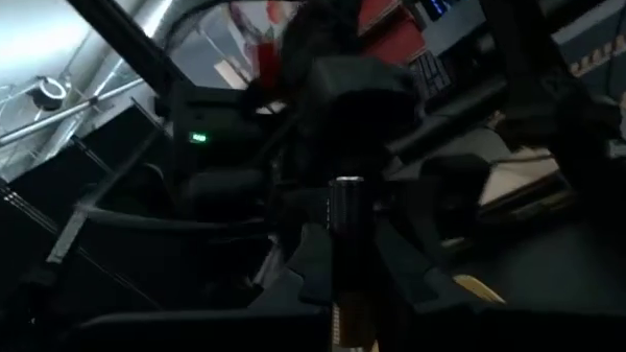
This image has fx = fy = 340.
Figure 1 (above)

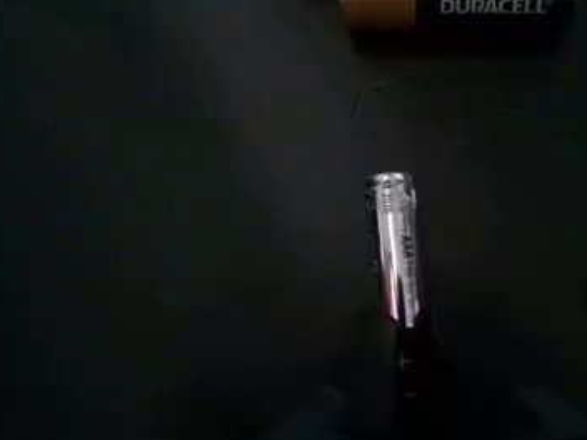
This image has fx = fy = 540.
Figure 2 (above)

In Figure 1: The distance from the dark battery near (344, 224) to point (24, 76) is 14.7 ft.
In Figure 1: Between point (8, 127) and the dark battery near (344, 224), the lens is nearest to the dark battery near (344, 224).
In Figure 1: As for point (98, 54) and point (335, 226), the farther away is point (98, 54).
